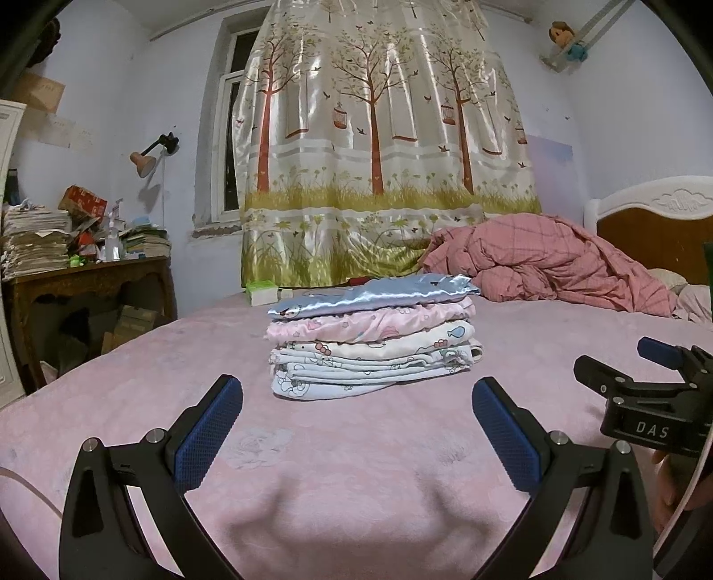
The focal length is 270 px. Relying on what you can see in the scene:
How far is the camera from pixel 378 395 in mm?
329

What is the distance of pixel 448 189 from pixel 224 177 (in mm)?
1171

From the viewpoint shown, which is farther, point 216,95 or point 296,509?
point 216,95

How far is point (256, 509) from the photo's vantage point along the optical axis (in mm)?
150

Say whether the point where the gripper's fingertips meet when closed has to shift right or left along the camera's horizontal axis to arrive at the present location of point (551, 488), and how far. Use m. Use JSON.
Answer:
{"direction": "right", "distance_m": 0.049}

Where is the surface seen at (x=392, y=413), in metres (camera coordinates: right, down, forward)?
(0.042, 0.130, 0.287)

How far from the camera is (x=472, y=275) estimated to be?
0.862 meters

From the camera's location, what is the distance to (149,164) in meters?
0.954

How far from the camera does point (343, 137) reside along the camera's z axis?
42.54 inches

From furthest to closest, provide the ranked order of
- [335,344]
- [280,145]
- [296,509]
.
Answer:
1. [280,145]
2. [335,344]
3. [296,509]

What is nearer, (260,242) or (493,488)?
(493,488)

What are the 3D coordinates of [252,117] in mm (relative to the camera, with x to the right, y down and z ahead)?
(-471, -837, 1008)

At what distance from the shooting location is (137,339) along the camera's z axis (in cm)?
52.0

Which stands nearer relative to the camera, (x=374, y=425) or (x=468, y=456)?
(x=468, y=456)

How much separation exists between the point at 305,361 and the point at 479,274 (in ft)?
2.394

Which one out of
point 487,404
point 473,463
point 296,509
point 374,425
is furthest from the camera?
point 374,425

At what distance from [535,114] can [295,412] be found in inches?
71.64

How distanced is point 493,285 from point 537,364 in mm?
507

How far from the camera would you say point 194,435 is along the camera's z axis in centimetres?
6.6

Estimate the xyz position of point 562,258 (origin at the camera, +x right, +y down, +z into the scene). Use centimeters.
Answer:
(72.5, -13.5, 74.8)

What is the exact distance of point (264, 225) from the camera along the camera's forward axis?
1041mm

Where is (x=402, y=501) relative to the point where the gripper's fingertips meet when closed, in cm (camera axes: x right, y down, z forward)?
(3.6, 11.8, 3.1)

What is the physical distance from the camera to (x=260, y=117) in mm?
981

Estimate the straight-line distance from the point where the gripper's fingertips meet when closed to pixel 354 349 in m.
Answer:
0.216

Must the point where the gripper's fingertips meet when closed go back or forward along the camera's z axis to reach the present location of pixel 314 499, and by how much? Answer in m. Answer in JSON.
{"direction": "forward", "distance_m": 0.037}

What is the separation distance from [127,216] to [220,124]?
777 mm

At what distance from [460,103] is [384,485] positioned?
1514 mm
